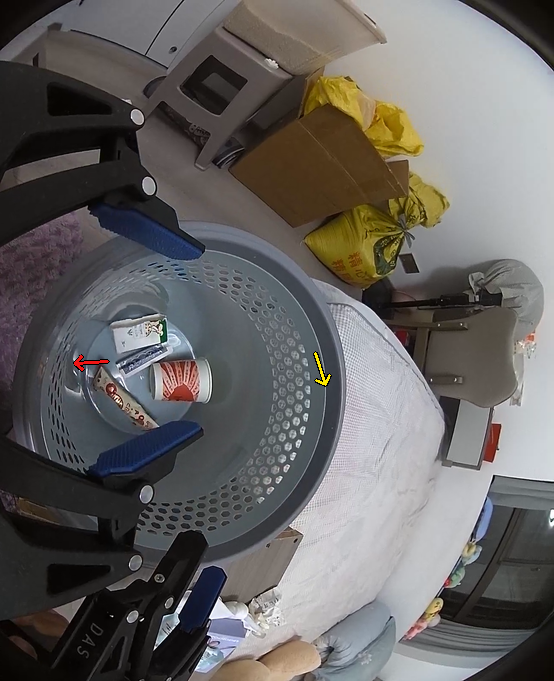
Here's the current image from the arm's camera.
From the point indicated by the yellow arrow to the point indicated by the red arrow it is 33.0 cm.
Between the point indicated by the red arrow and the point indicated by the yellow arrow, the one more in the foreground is the point indicated by the yellow arrow.
